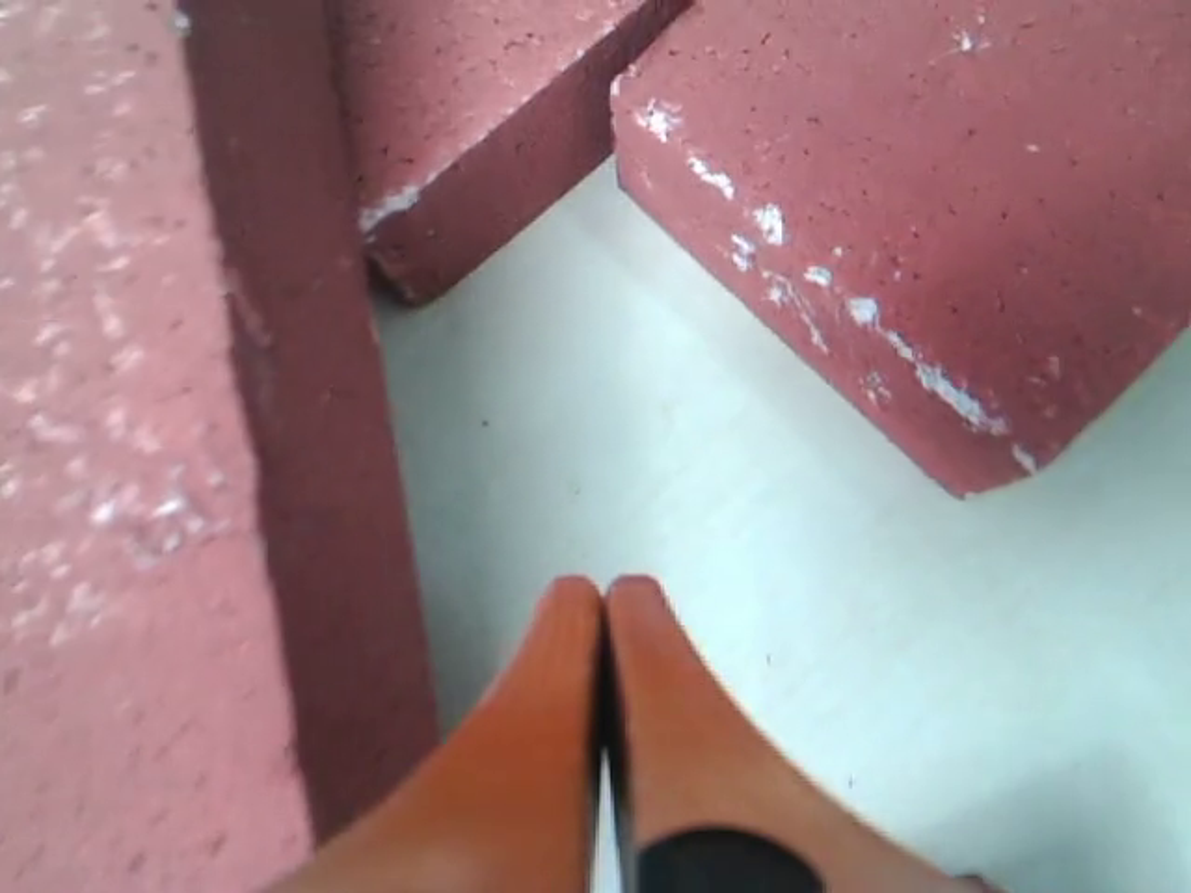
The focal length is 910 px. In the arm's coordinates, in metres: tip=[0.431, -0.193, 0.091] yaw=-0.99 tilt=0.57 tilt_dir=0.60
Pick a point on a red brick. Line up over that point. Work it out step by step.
Red brick: at (216, 687)
Where the gripper would land: (604, 628)
Error right in the picture ≈ -0.057 m
Error up in the picture ≈ -0.006 m
Picture right, in the arm's axes = (cos(yaw), sin(yaw)) = (cos(-0.99), sin(-0.99)) = (0.549, -0.836)
Picture up, in the arm's axes = (-sin(yaw), cos(yaw)) = (0.836, 0.549)
Move = error right × picture right + error up × picture up = -0.057 × (0.549, -0.836) + (-0.006) × (0.836, 0.549) = (-0.036, 0.044) m
Goal = tip + move = (0.431, -0.193) + (-0.036, 0.044) = (0.395, -0.149) m
Length of the move = √((-0.036)² + 0.044²) = 0.057 m
Lined up already (within 0.02 m)? 0.057 ≥ 0.02, so no
